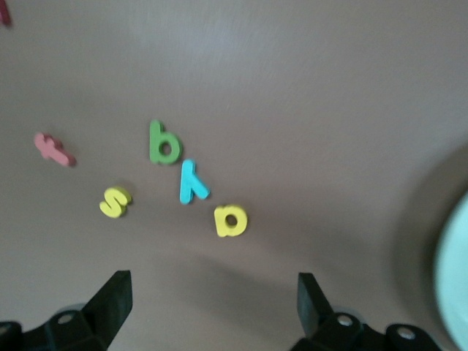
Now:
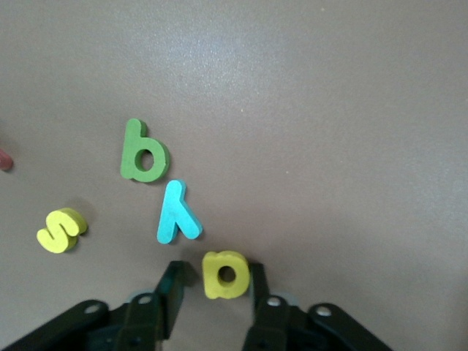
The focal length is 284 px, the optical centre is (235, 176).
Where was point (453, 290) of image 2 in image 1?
[386, 216]
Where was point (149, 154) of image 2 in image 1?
[168, 144]
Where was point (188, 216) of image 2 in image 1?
[199, 183]
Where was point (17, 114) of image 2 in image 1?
[73, 125]
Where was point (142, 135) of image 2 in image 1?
[161, 131]
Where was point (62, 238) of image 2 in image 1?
[117, 207]
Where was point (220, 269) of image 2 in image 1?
[226, 216]
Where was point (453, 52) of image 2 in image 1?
[374, 47]
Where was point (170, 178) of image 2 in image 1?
[184, 158]
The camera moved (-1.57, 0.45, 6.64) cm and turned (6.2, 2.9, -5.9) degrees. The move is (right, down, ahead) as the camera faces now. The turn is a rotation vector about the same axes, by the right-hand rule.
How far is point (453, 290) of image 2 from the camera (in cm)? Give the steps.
In image 1: (386, 216)
Lens distortion: small
Without the rotation = (386, 216) rotated by (-6.2, -2.9, 5.9) degrees = (365, 261)
Parallax in x = 365 - 453 = -88 px
Pixels from centre = 365 - 235 = 130 px
Depth = (focal length * move right - pixels from centre * move ahead) / parallax = (284 * (-1.57) - 130 * 6.64) / (-88) = (-445.88 - 863.2) / (-88) = -1309.08 / (-88) = 14.9 cm
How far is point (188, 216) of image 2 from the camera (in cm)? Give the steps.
In image 1: (199, 183)
Lens distortion: small
Without the rotation = (199, 183) rotated by (-6.2, -2.9, 5.9) degrees = (182, 210)
Parallax in x = 182 - 188 = -6 px, too small to triangulate
Depth ~ 15.0 cm
